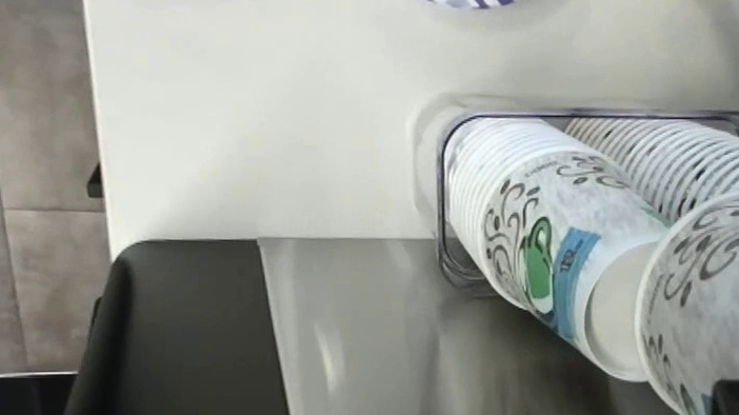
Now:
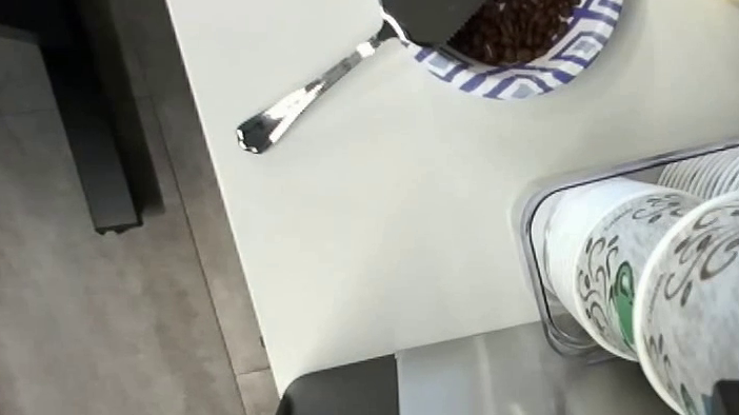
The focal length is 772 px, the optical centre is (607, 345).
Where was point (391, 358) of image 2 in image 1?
[252, 244]
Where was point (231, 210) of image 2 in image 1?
[92, 36]
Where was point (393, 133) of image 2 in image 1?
[303, 2]
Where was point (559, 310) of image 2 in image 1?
[452, 238]
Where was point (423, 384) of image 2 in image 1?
[292, 282]
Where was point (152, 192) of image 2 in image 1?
out of view
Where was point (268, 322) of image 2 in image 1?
[114, 175]
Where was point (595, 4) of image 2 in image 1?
out of view
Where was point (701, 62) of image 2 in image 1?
[633, 22]
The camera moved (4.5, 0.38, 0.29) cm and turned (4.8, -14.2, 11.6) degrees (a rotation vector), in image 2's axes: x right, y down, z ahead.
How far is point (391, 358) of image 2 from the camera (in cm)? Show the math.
Match in image 1: (252, 244)
Lens distortion: small
With the camera's turn undone = (252, 244) rotated by (-4.8, 14.2, -11.6) degrees = (458, 363)
Parallax in x = 458 - 391 = 67 px
Pixels from centre = 458 - 607 = -149 px
Depth = (focal length * move right - pixels from centre * move ahead) / parallax = (772 * 4.5 - (-149) * 0.29) / 67 = (3474 - (-43.21)) / 67 = 3517.21 / 67 = 52.5 cm
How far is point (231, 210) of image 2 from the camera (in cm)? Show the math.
Match in image 1: (92, 36)
Lens distortion: small
With the camera's turn undone = (92, 36) rotated by (-4.8, 14.2, -11.6) degrees = (304, 217)
Parallax in x = 304 - 231 = 73 px
Pixels from centre = 304 - 607 = -303 px
Depth = (focal length * move right - pixels from centre * move ahead) / parallax = (772 * 4.5 - (-303) * 0.29) / 73 = (3474 - (-87.87)) / 73 = 3561.87 / 73 = 48.8 cm
